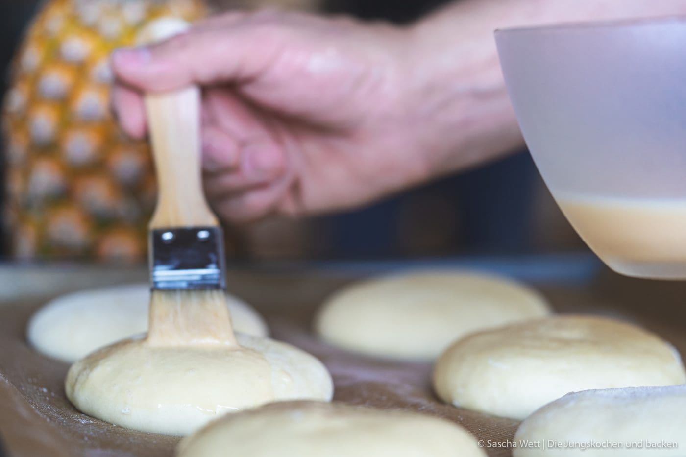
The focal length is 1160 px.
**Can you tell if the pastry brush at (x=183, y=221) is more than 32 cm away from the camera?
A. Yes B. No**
A.

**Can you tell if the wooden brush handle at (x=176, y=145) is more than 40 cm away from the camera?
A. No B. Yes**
B.

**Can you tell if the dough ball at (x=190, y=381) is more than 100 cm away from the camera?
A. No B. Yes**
A.

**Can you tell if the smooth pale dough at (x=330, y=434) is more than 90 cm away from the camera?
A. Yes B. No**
B.

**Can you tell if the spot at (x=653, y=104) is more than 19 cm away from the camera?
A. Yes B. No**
A.

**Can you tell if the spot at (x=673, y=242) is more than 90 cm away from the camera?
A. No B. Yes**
A.

